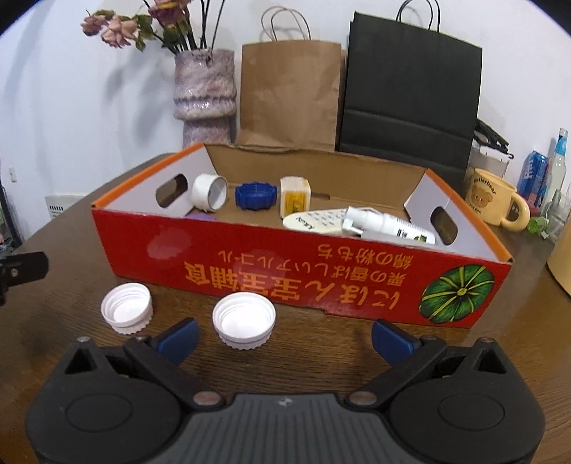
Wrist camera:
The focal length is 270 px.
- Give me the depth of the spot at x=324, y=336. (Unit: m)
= 0.174
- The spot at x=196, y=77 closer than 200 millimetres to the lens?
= no
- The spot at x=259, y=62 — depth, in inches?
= 16.6
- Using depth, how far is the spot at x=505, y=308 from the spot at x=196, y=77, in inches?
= 22.9
